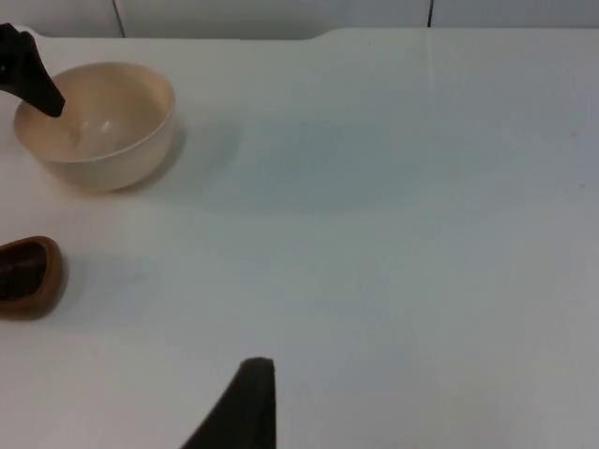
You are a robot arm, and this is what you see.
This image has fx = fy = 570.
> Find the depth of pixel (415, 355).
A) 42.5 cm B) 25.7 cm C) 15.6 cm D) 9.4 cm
A
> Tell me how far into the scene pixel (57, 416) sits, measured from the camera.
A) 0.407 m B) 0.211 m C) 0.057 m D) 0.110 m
A
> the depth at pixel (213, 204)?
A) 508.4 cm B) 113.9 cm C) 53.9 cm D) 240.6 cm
C
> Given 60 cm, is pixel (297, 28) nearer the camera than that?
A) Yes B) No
B
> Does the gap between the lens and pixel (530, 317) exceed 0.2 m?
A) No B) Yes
B
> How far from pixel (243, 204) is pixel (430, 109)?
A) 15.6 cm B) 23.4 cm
B
